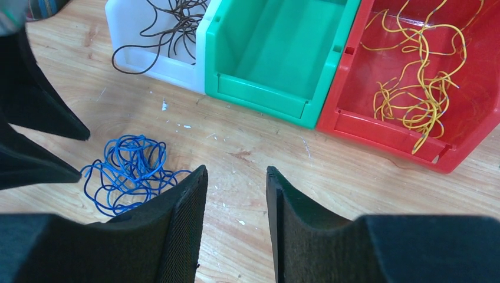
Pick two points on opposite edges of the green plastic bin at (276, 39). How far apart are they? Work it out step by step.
Actual size ≈ 12.0 cm
Edge pixels: (211, 23), (337, 65)
Size in pixels = sqrt((337 - 211)^2 + (65 - 23)^2) = 133 px
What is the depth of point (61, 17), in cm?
37.7
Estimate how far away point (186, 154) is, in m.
0.290
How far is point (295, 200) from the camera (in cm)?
9.3
